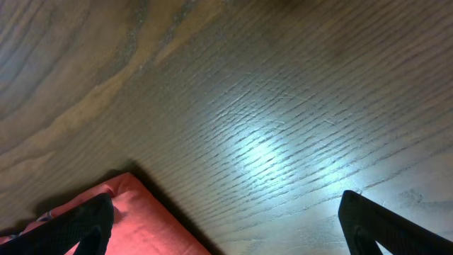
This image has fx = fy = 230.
Operator: How far do you have to raise or lower the gripper, in its own frame, to point straight at the red cloth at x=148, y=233, in cm? No need to be exact. Answer in JSON. Positive means up.
Robot: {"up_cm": -10}
Operator: What is the depth gap between the gripper fingertips and the red cloth, along the approach direction only, in cm? No need to be exact. Answer in JSON.
Robot: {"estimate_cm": 7}
Operator: The red cloth, left or right of the fingertips, and how much, in cm? No need to be exact. Answer in JSON. Count left as positive.
Robot: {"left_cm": 7}
